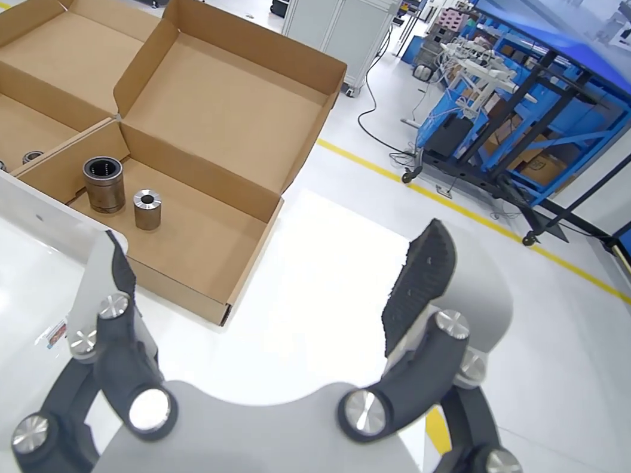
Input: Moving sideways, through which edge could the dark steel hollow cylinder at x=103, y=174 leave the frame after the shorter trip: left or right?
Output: Left
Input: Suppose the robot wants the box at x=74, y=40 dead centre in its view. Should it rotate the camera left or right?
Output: Left
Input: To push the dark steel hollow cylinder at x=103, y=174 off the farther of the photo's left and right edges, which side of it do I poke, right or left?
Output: Left
